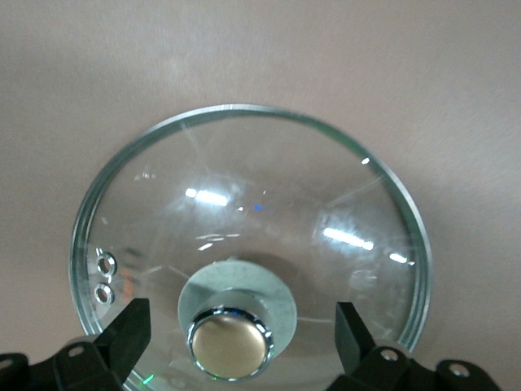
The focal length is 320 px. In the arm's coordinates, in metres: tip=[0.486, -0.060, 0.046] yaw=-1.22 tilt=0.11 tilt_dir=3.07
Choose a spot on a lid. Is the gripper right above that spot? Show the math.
Lid: pixel (245, 186)
Where the gripper would land: (243, 318)
Error right in the picture ≈ -0.002 m
Error up in the picture ≈ 0.061 m
Picture right, in the arm's axes = (cos(yaw), sin(yaw)) = (cos(-1.22), sin(-1.22)) = (0.344, -0.939)
Picture up, in the arm's axes = (-sin(yaw), cos(yaw)) = (0.939, 0.344)
Move = error right × picture right + error up × picture up = -0.002 × (0.344, -0.939) + 0.061 × (0.939, 0.344) = (0.057, 0.023) m
Goal = tip + move = (0.486, -0.060) + (0.057, 0.023) = (0.543, -0.037) m
Distance to move = √(0.057² + 0.023²) = 0.061 m
Lined up (within 0.02 m)? 0.061 ≥ 0.02, so no
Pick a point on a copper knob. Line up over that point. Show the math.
Copper knob: pixel (231, 344)
Where the gripper would land: (243, 318)
Error right in the picture ≈ -0.006 m
Error up in the picture ≈ -0.011 m
Picture right, in the arm's axes = (cos(yaw), sin(yaw)) = (cos(-1.22), sin(-1.22)) = (0.344, -0.939)
Picture up, in the arm's axes = (-sin(yaw), cos(yaw)) = (0.939, 0.344)
Move = error right × picture right + error up × picture up = -0.006 × (0.344, -0.939) + (-0.011) × (0.939, 0.344) = (-0.012, 0.002) m
Goal = tip + move = (0.486, -0.060) + (-0.012, 0.002) = (0.474, -0.058) m
Distance to move = √((-0.012)² + 0.002²) = 0.012 m
Lined up already (within 0.02 m)? 0.012 < 0.02, so yes
